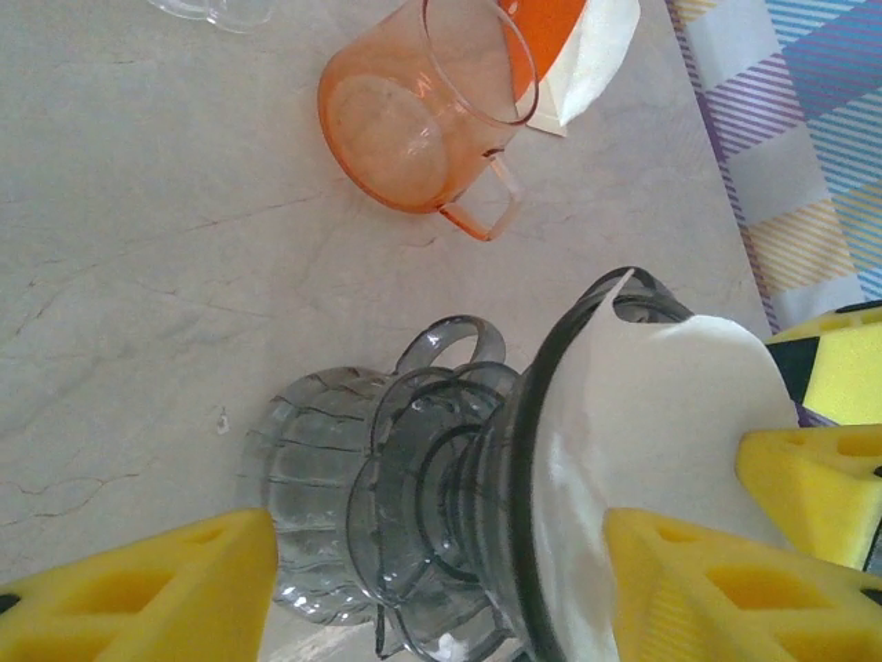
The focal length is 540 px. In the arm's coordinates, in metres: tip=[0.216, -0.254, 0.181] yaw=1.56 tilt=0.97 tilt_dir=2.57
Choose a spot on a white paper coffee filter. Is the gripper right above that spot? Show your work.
White paper coffee filter: pixel (648, 415)
Spot straight below the gripper: (185, 525)
Error right in the image ~ 0.048 m
Error up in the image ~ 0.024 m
Image right, in the arm's axes = (cos(yaw), sin(yaw)) = (cos(1.56), sin(1.56)) = (0.011, 1.000)
Image up, in the arm's axes = (-sin(yaw), cos(yaw)) = (-1.000, 0.011)
Move = error right * image right + error up * image up = 0.048 * (0.011, 1.000) + 0.024 * (-1.000, 0.011) = (-0.023, 0.048) m
Goal = tip + move = (0.216, -0.254) + (-0.023, 0.048) = (0.193, -0.206) m
Distance to move = sqrt((-0.023)**2 + 0.048**2) = 0.053 m
Lined up (within 0.02 m)? 0.053 >= 0.02, so no
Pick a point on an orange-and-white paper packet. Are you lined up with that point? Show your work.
Orange-and-white paper packet: pixel (579, 57)
Spot straight below the gripper: (185, 525)
Error right in the image ~ 0.204 m
Error up in the image ~ 0.305 m
Image right, in the arm's axes = (cos(yaw), sin(yaw)) = (cos(1.56), sin(1.56)) = (0.011, 1.000)
Image up, in the arm's axes = (-sin(yaw), cos(yaw)) = (-1.000, 0.011)
Move = error right * image right + error up * image up = 0.204 * (0.011, 1.000) + 0.305 * (-1.000, 0.011) = (-0.303, 0.207) m
Goal = tip + move = (0.216, -0.254) + (-0.303, 0.207) = (-0.087, -0.047) m
Distance to move = sqrt((-0.303)**2 + 0.207**2) = 0.367 m
Lined up (within 0.02 m)? 0.367 >= 0.02, so no
